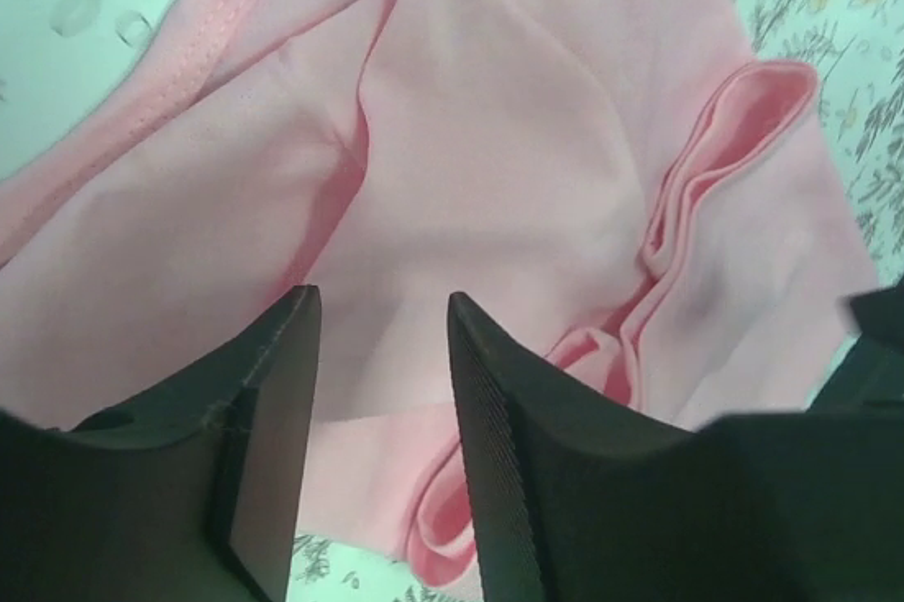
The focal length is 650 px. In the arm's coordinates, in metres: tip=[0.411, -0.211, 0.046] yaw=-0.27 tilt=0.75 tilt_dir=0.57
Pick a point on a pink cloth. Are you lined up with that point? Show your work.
Pink cloth: pixel (456, 64)
Going straight down, the gripper lands at: (337, 273)
Offset right in the image: about 0.036 m
Offset up in the image: about 0.050 m
Image right, in the arm's axes = (cos(yaw), sin(yaw)) = (cos(-0.27), sin(-0.27)) = (0.964, -0.267)
Image up, in the arm's axes = (-sin(yaw), cos(yaw)) = (0.267, 0.964)
Move = offset right * image right + offset up * image up = 0.036 * (0.964, -0.267) + 0.050 * (0.267, 0.964) = (0.048, 0.039) m
New position = tip + move = (0.411, -0.211) + (0.048, 0.039) = (0.459, -0.172) m
Distance to move = sqrt(0.048^2 + 0.039^2) = 0.062 m
Lined up (within 0.02 m)? 0.062 >= 0.02, so no
